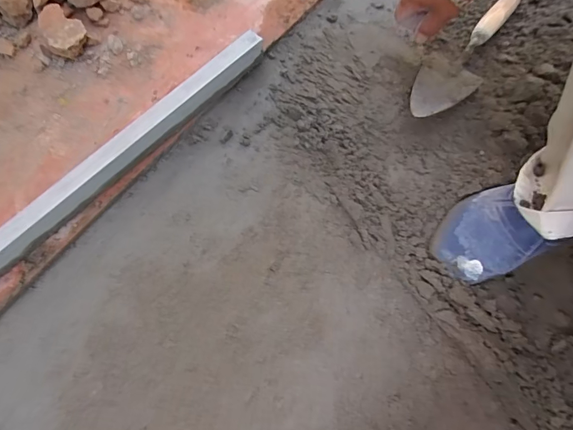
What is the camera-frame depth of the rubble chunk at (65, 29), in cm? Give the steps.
Edge pixels: (59, 5), (59, 57)
True size parallel to the image plane ≈ 8.1 cm
Size in pixels = 57 - 5 = 52 px
Focal length ≈ 380 px
Depth = focal length × true size / size in pixels = 380 × 8.1 / 52 = 59.2 cm
